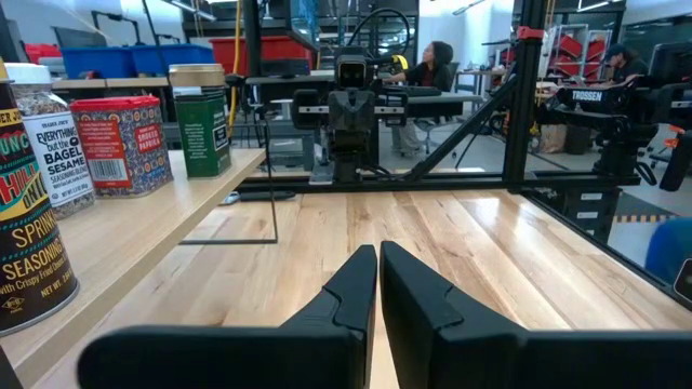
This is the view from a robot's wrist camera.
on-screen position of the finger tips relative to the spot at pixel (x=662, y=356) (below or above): Above
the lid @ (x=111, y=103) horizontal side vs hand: Left
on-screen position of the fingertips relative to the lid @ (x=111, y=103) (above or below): Below
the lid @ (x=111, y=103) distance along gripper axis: 18.8 cm
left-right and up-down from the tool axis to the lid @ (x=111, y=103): Left 19.9 cm, up 3.2 cm
